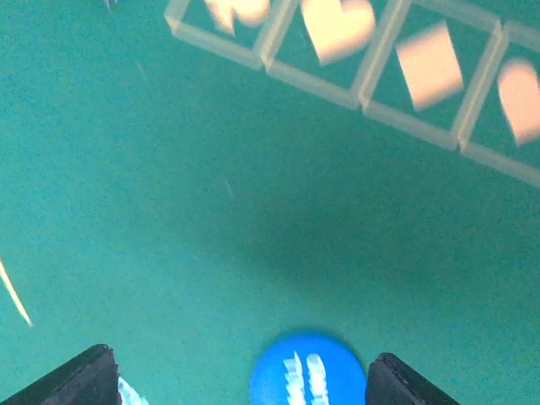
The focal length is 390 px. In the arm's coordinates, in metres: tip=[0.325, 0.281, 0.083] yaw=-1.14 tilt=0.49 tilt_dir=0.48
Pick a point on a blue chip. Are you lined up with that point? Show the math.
Blue chip: pixel (307, 382)
Spot straight below the gripper: (251, 320)
Offset right in the image ≈ 0.024 m
Offset up in the image ≈ -0.025 m
Image right, in the arm's axes = (cos(yaw), sin(yaw)) = (cos(-1.14), sin(-1.14)) = (0.418, -0.909)
Image up, in the arm's axes = (-sin(yaw), cos(yaw)) = (0.909, 0.418)
Move = offset right × image right + offset up × image up = 0.024 × (0.418, -0.909) + (-0.025) × (0.909, 0.418) = (-0.013, -0.032) m
Target = tip + move = (0.325, 0.281) + (-0.013, -0.032) = (0.312, 0.249) m
Distance to move = √((-0.013)² + (-0.032)²) = 0.035 m
Lined up (within 0.02 m)? 0.035 ≥ 0.02, so no
